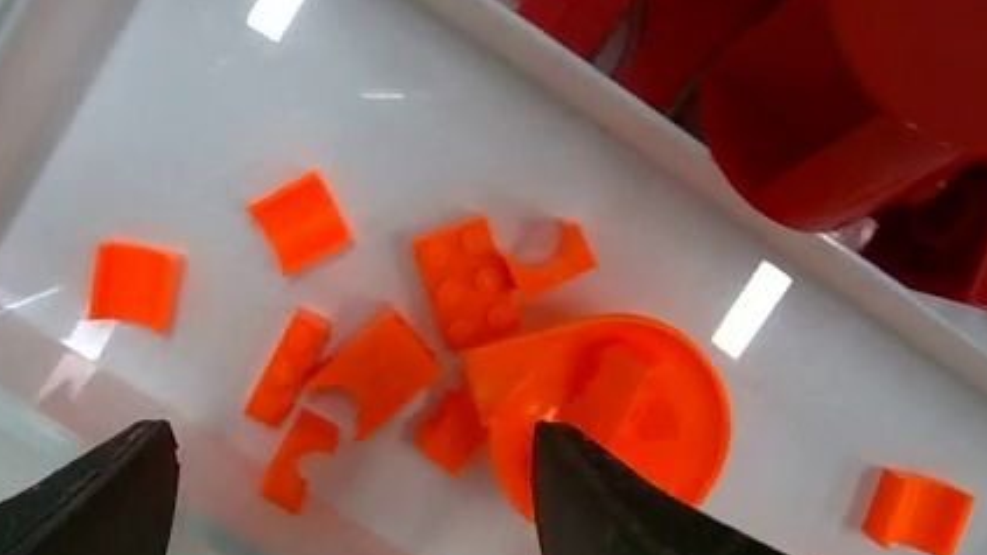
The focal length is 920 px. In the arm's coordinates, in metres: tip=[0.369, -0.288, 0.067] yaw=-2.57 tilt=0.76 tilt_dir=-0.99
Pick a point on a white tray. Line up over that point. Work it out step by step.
White tray: at (243, 12)
Going straight down, the gripper lands at: (353, 404)
Gap right in the image ≈ -0.021 m
Gap up in the image ≈ 0.076 m
Image right, in the arm's axes = (cos(yaw), sin(yaw)) = (cos(-2.57), sin(-2.57)) = (-0.841, -0.541)
Image up, in the arm's axes = (-sin(yaw), cos(yaw)) = (0.541, -0.841)
Move = gap right * image right + gap up * image up = -0.021 * (-0.841, -0.541) + 0.076 * (0.541, -0.841) = (0.059, -0.053) m
Target = tip + move = (0.369, -0.288) + (0.059, -0.053) = (0.428, -0.341) m
Distance to move = sqrt(0.059^2 + (-0.053)^2) = 0.079 m
Already lined up (within 0.02 m)? 0.079 >= 0.02, so no
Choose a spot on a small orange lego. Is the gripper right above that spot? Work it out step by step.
Small orange lego: at (134, 287)
Going straight down, the gripper lands at: (353, 404)
Gap right in the image ≈ -0.045 m
Gap up in the image ≈ 0.023 m
Image right, in the arm's axes = (cos(yaw), sin(yaw)) = (cos(-2.57), sin(-2.57)) = (-0.841, -0.541)
Image up, in the arm's axes = (-sin(yaw), cos(yaw)) = (0.541, -0.841)
Move = gap right * image right + gap up * image up = -0.045 * (-0.841, -0.541) + 0.023 * (0.541, -0.841) = (0.050, 0.005) m
Target = tip + move = (0.369, -0.288) + (0.050, 0.005) = (0.419, -0.283) m
Distance to move = sqrt(0.050^2 + 0.005^2) = 0.050 m
Lined up (within 0.02 m)? 0.050 >= 0.02, so no
